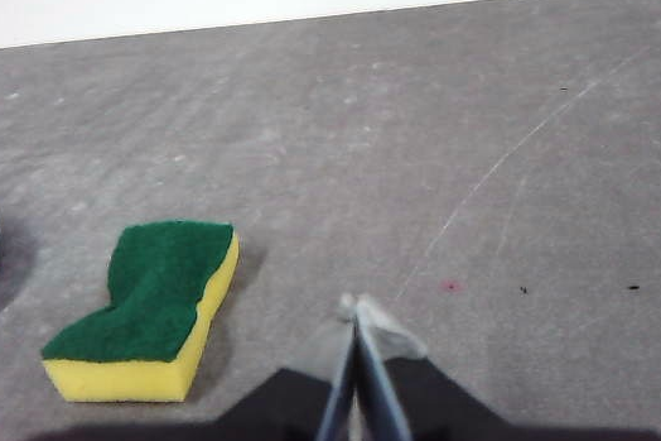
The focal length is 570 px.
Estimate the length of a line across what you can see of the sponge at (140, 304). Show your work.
Real size: about 10.0 cm
Edge pixels: (103, 401), (172, 222)
Apparent size = sqrt((172 - 103)^2 + (401 - 222)^2) = 192 px
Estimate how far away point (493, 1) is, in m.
0.723
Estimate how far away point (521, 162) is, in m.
0.399
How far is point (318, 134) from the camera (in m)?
0.480
